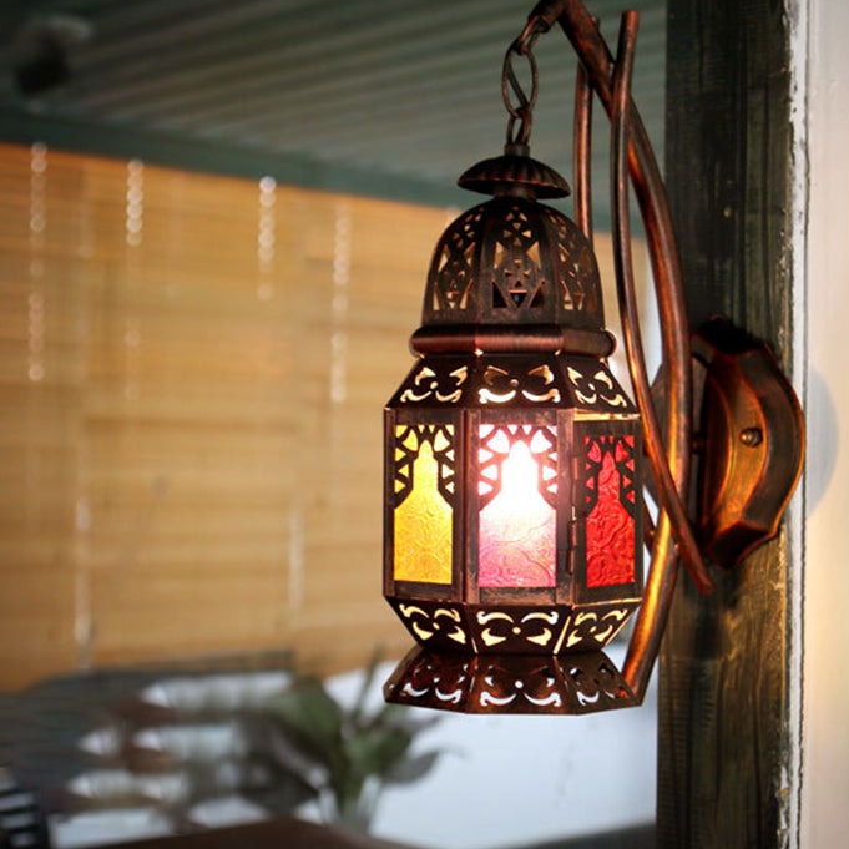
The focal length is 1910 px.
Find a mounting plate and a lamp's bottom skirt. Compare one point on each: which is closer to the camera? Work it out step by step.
Mounting plate: at (743, 441), depth ~ 107.3 cm
Lamp's bottom skirt: at (506, 682), depth ~ 87.3 cm
Compare the depths: 87.3 < 107.3
Closer to the camera: lamp's bottom skirt
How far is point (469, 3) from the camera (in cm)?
142.7
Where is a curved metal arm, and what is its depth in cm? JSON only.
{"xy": [667, 302], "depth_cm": 104.4}
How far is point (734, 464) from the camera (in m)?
1.076
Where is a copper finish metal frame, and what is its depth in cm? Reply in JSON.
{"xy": [723, 352], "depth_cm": 109.2}
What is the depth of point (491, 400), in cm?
87.8
